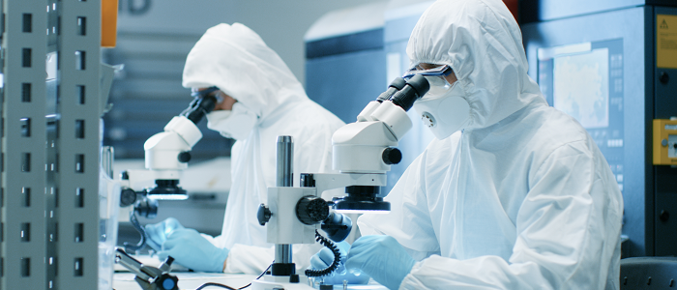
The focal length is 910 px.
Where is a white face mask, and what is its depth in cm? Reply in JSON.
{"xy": [445, 111], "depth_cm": 159.8}
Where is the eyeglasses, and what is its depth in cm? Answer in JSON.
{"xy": [428, 72], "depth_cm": 157.8}
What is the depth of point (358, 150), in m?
1.429
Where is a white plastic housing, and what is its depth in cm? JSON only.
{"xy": [362, 147], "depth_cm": 142.8}
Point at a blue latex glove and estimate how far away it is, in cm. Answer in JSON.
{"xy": [193, 250], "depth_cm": 212.9}
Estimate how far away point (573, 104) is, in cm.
232.2
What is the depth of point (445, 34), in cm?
158.2
